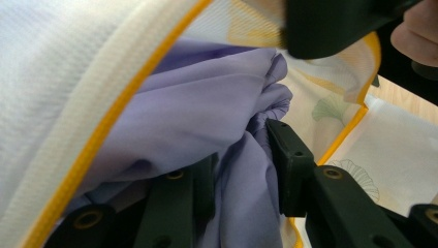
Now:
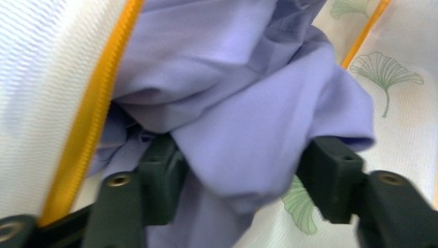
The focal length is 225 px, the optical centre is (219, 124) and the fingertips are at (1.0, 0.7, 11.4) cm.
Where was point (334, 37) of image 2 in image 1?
[311, 138]
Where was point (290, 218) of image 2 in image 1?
out of view
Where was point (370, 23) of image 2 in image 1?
[346, 130]
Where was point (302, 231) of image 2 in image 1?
out of view
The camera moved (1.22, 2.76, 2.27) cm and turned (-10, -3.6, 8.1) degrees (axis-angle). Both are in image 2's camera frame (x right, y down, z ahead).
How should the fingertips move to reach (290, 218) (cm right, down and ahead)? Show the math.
Same point in image 1: out of view, so can't triangulate
Depth by eye ≈ 13.3 cm
Right of the camera = (x - centre x) · depth / focal length = (290 - 219) · 13.3 / 225 = 4.2 cm
Down from the camera = (y - centre y) · depth / focal length = (218 - 124) · 13.3 / 225 = 5.6 cm
From the fingertips = (right, down, depth) - fingertips = (4.2, 5.6, 13.3) - (1.0, 0.7, 11.4) = (3.2, 4.9, 1.9) cm
Is that point where the fingertips would close? no
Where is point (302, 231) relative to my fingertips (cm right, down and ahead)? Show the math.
Same point in image 1: out of view, so can't triangulate
Depth by eye ≈ 13.0 cm
Right of the camera = (x - centre x) · depth / focal length = (302 - 219) · 13.0 / 225 = 4.8 cm
Down from the camera = (y - centre y) · depth / focal length = (231 - 124) · 13.0 / 225 = 6.2 cm
From the fingertips = (right, down, depth) - fingertips = (4.8, 6.2, 13.0) - (1.0, 0.7, 11.4) = (3.8, 5.5, 1.6) cm
Is that point where the fingertips would close? no
